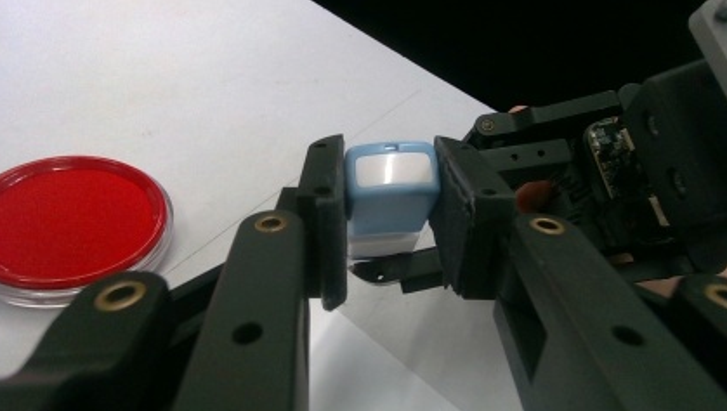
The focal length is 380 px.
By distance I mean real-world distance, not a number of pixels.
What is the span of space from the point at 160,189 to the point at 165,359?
0.150 metres

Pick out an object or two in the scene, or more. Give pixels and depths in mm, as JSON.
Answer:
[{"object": "small blue-and-white block", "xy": [389, 191], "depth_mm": 97}]

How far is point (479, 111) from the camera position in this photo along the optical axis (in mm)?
430

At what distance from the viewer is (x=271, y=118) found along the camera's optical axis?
11.38 inches

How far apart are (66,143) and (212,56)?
150mm

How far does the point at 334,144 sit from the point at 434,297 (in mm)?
147

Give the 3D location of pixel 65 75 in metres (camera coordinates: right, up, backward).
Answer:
(-0.196, 0.085, -0.242)

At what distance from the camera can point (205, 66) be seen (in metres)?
0.306

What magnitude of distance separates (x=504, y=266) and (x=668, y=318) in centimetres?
2.9

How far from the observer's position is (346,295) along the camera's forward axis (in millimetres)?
92

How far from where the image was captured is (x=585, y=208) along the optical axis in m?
0.140

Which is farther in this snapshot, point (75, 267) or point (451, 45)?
point (451, 45)

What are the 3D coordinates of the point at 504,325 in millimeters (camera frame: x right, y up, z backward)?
(31, -26, -82)

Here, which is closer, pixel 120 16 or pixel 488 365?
pixel 488 365

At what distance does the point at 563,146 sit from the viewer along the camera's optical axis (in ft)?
0.453

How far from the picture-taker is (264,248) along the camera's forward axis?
7.0cm

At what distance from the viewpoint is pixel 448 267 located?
0.097m

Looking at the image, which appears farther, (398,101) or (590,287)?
(398,101)
